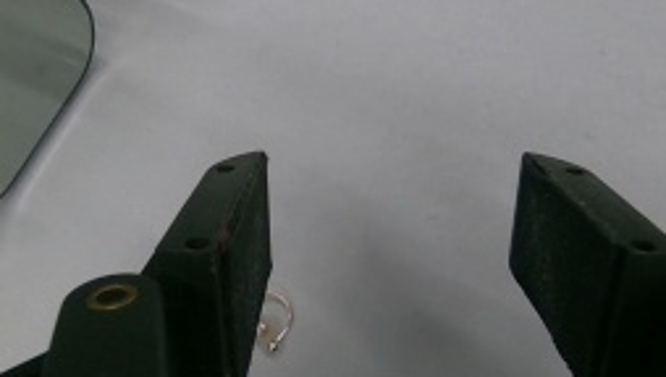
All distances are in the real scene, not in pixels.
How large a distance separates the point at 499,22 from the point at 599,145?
4.3 cm

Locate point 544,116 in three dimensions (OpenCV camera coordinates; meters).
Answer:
(0.054, -0.019, 0.145)

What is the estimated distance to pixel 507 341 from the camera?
0.127 meters

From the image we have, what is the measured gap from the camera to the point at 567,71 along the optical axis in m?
0.149

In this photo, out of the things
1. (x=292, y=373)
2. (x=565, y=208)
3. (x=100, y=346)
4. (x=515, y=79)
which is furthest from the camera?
(x=515, y=79)

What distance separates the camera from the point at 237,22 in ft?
0.506

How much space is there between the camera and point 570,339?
8.3 cm

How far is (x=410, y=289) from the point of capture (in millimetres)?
131

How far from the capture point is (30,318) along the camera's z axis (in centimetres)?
13.0

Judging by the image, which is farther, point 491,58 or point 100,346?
point 491,58

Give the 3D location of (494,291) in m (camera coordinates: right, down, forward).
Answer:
(0.037, 0.024, 0.131)

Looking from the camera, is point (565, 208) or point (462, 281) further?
point (462, 281)

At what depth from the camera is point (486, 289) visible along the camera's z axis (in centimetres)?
13.1

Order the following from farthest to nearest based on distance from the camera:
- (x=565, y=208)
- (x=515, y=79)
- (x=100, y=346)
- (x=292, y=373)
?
(x=515, y=79) → (x=292, y=373) → (x=565, y=208) → (x=100, y=346)

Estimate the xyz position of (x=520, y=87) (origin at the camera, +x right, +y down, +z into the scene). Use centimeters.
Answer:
(4.9, -2.6, 14.8)

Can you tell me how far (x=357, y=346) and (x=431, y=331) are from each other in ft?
0.055

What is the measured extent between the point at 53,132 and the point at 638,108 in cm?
15.0

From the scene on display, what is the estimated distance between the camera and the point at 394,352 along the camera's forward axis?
12.7cm

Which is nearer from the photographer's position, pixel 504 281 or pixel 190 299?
pixel 190 299

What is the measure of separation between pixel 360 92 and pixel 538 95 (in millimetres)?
47

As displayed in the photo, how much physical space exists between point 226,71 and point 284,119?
21mm

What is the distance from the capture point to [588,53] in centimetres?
15.1
